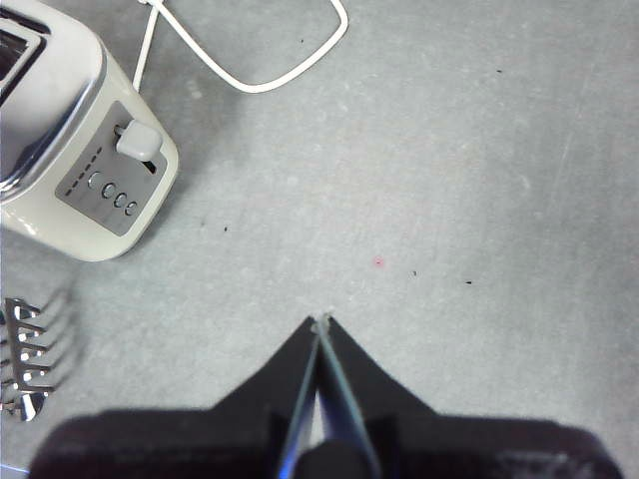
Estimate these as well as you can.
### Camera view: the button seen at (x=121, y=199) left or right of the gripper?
left

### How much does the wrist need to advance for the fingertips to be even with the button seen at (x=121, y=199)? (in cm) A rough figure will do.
24

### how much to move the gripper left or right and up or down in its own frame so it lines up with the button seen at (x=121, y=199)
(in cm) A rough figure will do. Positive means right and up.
(-17, -3)

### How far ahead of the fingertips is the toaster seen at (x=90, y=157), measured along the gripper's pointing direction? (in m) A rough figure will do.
0.20

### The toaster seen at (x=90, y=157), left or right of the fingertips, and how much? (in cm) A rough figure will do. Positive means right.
-17

